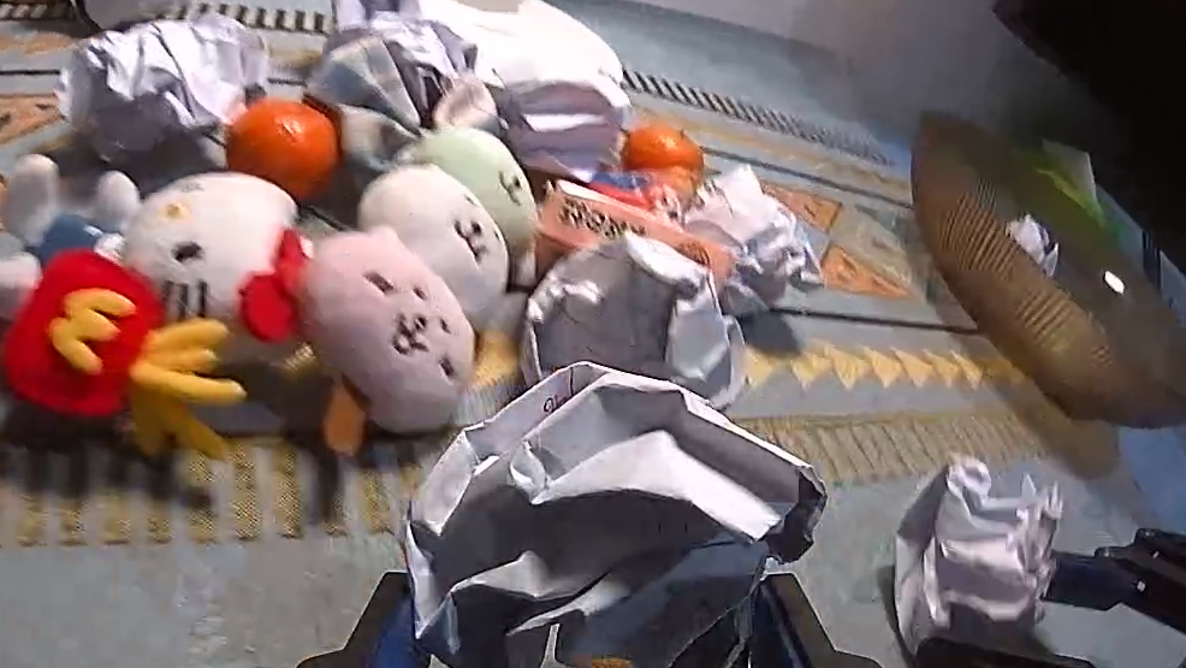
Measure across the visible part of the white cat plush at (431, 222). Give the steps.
Physical span ≈ 4.7 cm
Endpoints: (378, 178), (505, 285)
Apparent span = √((505 − 378)² + (285 − 178)²) = 166 px
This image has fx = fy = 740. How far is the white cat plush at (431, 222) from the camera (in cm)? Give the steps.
Depth = focal length × physical span / apparent span = 740 × 4.7 / 166 = 21.0 cm
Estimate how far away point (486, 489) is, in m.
0.105
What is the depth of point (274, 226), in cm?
16.9
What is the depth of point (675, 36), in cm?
50.0
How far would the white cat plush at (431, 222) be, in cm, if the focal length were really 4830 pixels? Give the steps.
Depth = focal length × physical span / apparent span = 4830 × 4.7 / 166 = 136.8 cm
